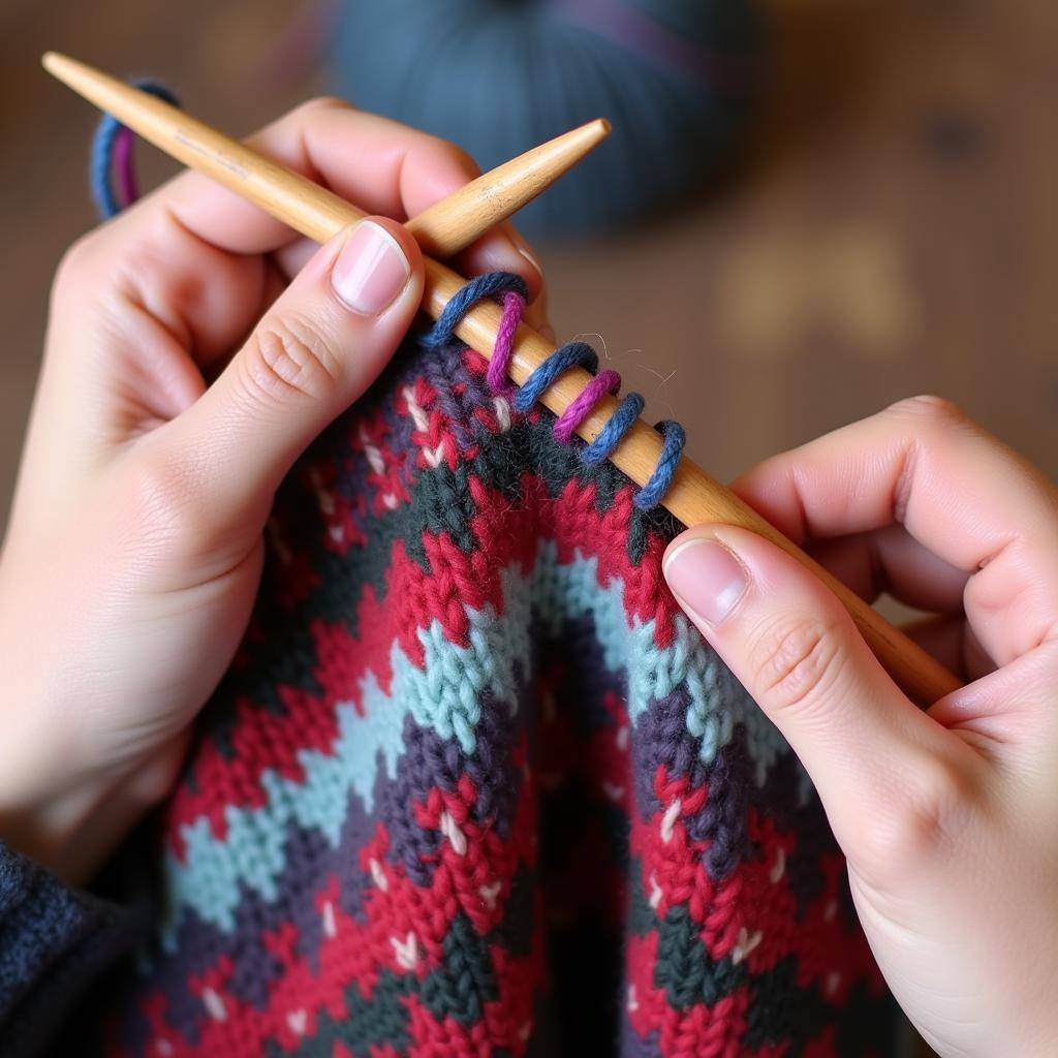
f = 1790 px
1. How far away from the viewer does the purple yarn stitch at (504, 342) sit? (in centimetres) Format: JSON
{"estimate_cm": 30}
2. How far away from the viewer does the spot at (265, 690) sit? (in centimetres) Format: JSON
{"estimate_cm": 35}
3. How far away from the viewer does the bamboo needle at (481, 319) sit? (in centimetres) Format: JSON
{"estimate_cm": 31}
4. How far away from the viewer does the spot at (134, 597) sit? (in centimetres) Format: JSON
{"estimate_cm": 32}
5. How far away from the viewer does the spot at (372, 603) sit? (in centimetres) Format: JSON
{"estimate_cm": 33}
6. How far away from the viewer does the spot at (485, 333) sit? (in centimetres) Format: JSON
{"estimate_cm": 30}
